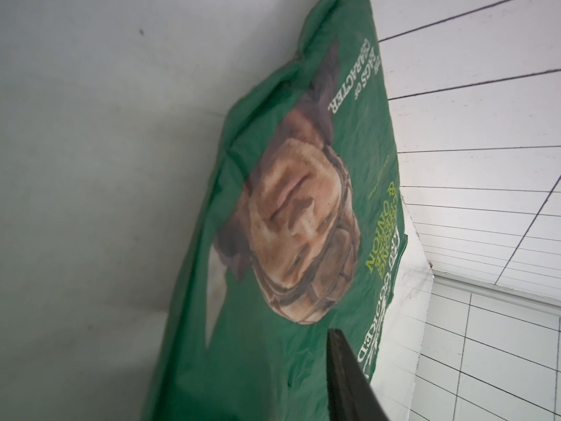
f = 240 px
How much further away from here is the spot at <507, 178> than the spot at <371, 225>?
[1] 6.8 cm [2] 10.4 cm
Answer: [1]
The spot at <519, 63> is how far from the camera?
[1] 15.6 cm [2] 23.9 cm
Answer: [1]
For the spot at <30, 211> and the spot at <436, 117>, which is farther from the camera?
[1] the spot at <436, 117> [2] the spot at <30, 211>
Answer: [1]
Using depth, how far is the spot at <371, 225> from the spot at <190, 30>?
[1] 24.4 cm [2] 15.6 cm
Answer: [2]
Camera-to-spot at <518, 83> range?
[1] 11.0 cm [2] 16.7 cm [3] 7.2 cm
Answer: [2]
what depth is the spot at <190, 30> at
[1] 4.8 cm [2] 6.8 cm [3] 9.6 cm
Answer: [2]
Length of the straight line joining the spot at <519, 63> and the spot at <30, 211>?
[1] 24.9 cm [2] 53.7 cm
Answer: [1]
